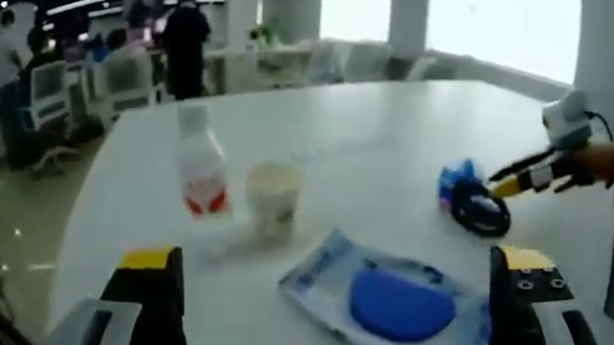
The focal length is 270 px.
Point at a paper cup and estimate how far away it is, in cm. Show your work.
Pixel: (272, 182)
Opposite edges: (246, 195), (295, 205)
Size in pixels = √((295 − 246)² + (205 − 195)²) = 50 px
Real size ≈ 5.6 cm
Distance = focal length × real size ÷ size in pixels = 270 × 5.6 ÷ 50 = 30.2 cm
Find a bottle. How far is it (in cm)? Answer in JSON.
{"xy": [201, 157], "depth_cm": 22.7}
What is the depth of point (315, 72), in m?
2.74
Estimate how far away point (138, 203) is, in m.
0.32
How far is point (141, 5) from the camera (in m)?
2.11
